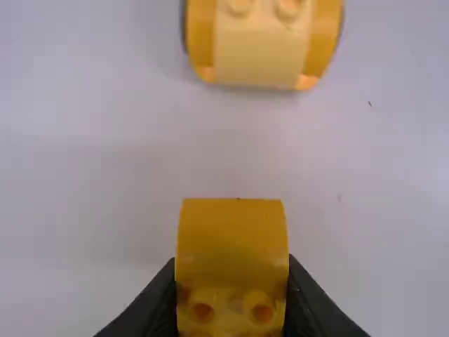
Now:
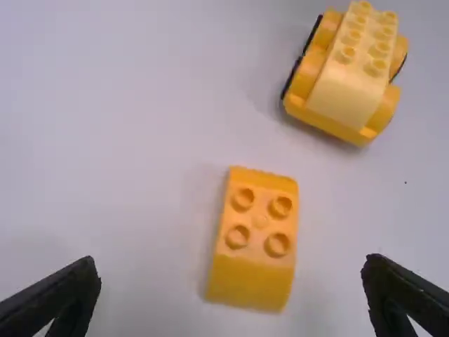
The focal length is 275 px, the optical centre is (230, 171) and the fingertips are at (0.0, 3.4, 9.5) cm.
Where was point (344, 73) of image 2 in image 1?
[247, 29]
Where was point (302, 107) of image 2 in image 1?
[214, 72]
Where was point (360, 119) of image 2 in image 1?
[292, 71]
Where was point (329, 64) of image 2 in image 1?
[221, 23]
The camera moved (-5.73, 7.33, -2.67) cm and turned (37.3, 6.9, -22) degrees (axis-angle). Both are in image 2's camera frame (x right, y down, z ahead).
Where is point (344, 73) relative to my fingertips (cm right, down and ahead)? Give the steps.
Same point in image 1: (247, 29)
Lens distortion: small
With the camera's turn undone = (247, 29) rotated by (-37.3, -6.9, 22) degrees = (227, 224)
Disparity in y = 224 - 73 = 151 px
Pixels from centre = 224 - 171 = 53 px
Depth = (focal length * move down - pixels from centre * move ahead) / disparity = (275 * 7.33 - 53 * (-2.67)) / 151 = (2015.75 - (-141.51)) / 151 = 2157.26 / 151 = 14.3 cm
Right of the camera = (x - centre x) * depth / focal length = (344 - 230) * 14.3 / 275 = 5.9 cm
Down from the camera = (y - centre y) * depth / focal length = (73 - 171) * 14.3 / 275 = -5.1 cm
Offset = (right, down, depth) - fingertips = (5.9, -5.1, 14.3) - (0.0, 3.4, 9.5) = (5.9, -8.5, 4.8) cm
Between the fingers? no
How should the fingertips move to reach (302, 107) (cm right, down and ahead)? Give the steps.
Same point in image 1: (214, 72)
Lens distortion: small
With the camera's turn undone = (214, 72) rotated by (-37.3, -6.9, 22) degrees = (184, 248)
Disparity in y = 248 - 107 = 141 px
Pixels from centre = 248 - 171 = 77 px
Depth = (focal length * move down - pixels from centre * move ahead) / disparity = (275 * 7.33 - 77 * (-2.67)) / 141 = (2015.75 - (-205.59)) / 141 = 2221.34 / 141 = 15.8 cm
Right of the camera = (x - centre x) * depth / focal length = (302 - 230) * 15.8 / 275 = 4.1 cm
Down from the camera = (y - centre y) * depth / focal length = (107 - 171) * 15.8 / 275 = -3.7 cm
Offset = (right, down, depth) - fingertips = (4.1, -3.7, 15.8) - (0.0, 3.4, 9.5) = (4.1, -7.1, 6.3) cm
Between the fingers? no
